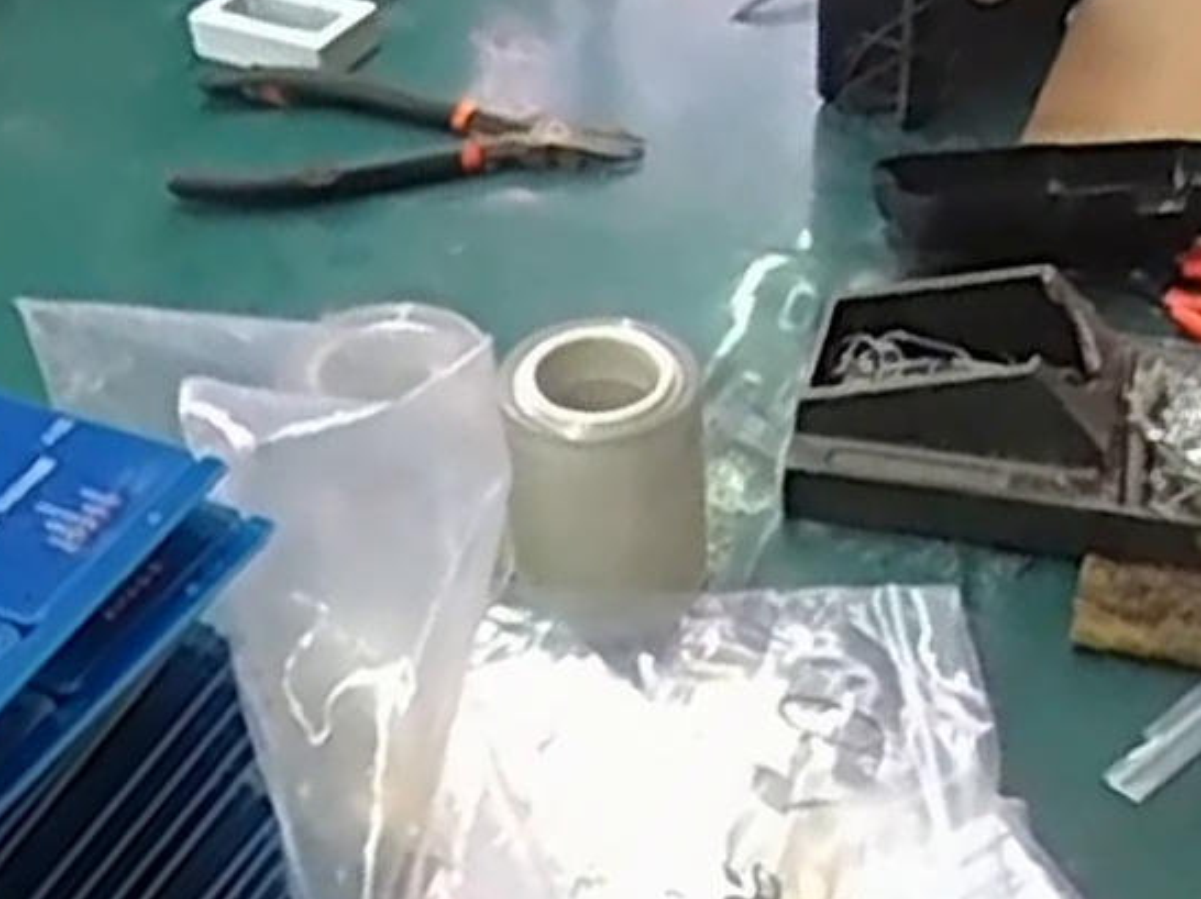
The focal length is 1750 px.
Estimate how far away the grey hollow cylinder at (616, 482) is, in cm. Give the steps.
Edges: (602, 318), (602, 609)
Real size ≈ 7.1 cm
Apparent size = 609 - 318 = 291 px
Distance from the camera = focal length × real size / apparent size = 1750 × 7.1 / 291 = 42.7 cm
